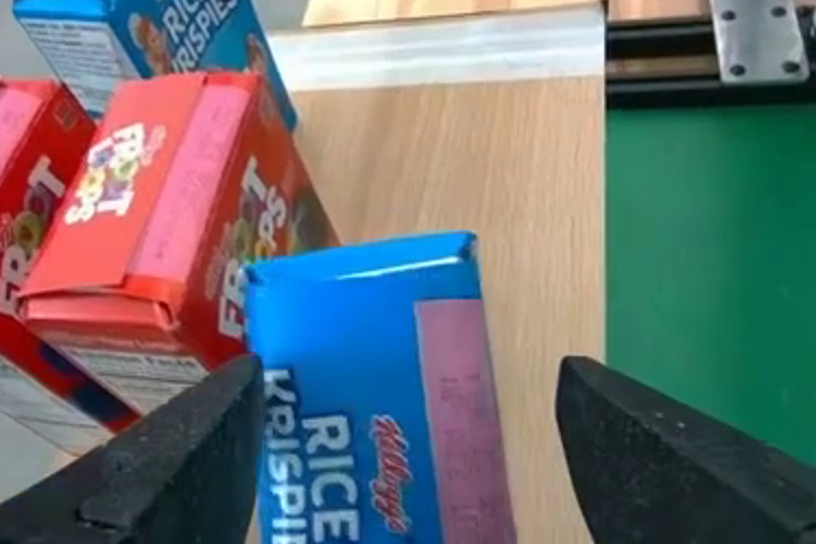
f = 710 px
> Quick one: in the hand's frame, is the blue box located at x=132, y=3 up or down from the tool line, and how far, in inches?
up 2.2 in
> Tell me the sideways distance I'd have to cover to line up with the orange box located at x=190, y=202. Measure in inches.
left 1.8 in
> Based on the hand-eye camera, up or down to aim at the orange box located at x=190, y=202?
up
> What's the depth of the orange box located at x=190, y=202 in this frame, in inches?
6.1 in
